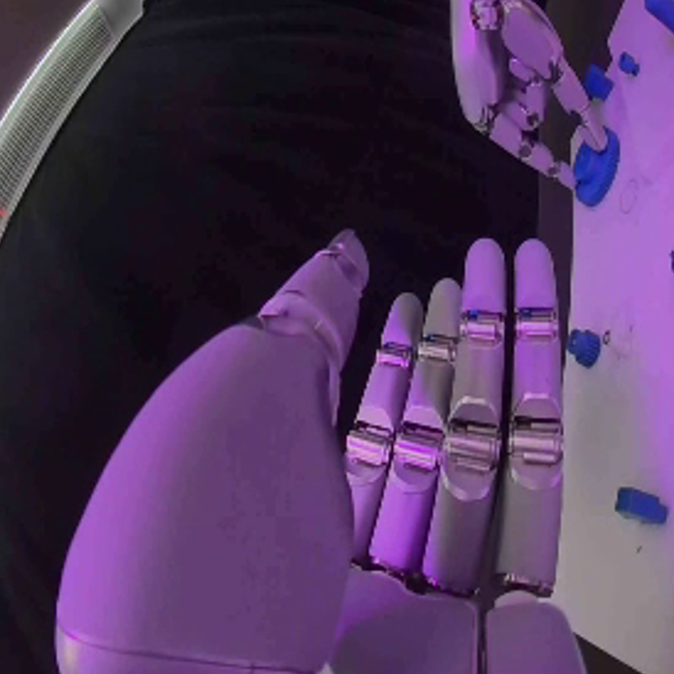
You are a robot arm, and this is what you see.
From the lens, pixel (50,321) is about 65.8 centimeters away.
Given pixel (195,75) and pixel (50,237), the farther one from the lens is pixel (195,75).
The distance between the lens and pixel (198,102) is 85.3 centimeters.
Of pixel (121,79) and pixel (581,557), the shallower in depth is pixel (581,557).
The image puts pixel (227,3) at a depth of 108.2 centimeters.
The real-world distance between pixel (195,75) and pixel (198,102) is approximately 14.6 centimeters.
